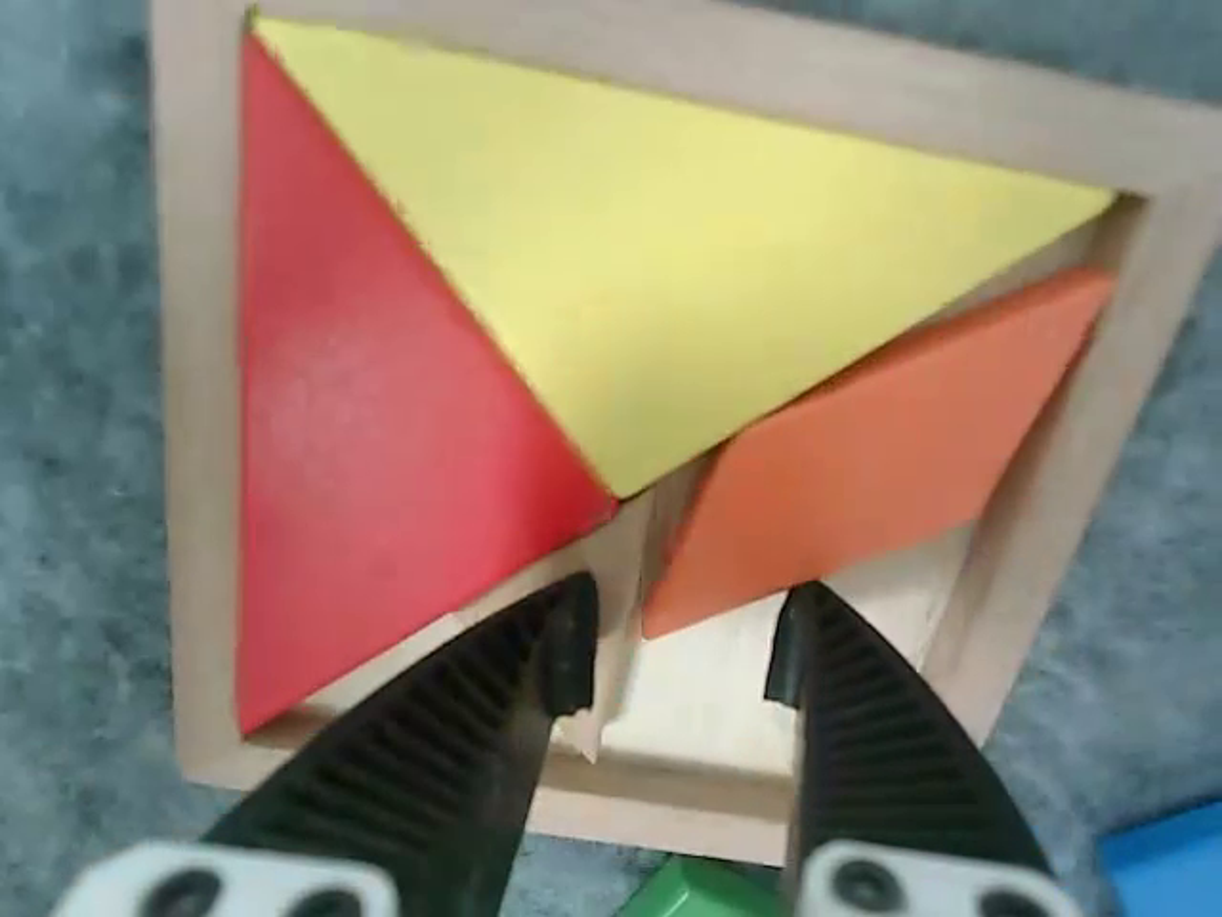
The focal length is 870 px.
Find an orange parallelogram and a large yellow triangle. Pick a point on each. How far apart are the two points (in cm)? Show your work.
Orange parallelogram: pixel (879, 461), depth ≈ 13.2 cm
Large yellow triangle: pixel (669, 268), depth ≈ 12.4 cm
Difference across the image ≈ 4.3 cm
Depth difference = 13.2 − 12.4 = 0.8 cm
Total distance = √(difference across the image² + depth difference²) = √(4.3² + 0.8²) = 4.4 cm
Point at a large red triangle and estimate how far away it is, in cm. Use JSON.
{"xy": [365, 461], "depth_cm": 14.3}
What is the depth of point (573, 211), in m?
0.121
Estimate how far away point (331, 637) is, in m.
0.158
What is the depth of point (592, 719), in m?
0.162
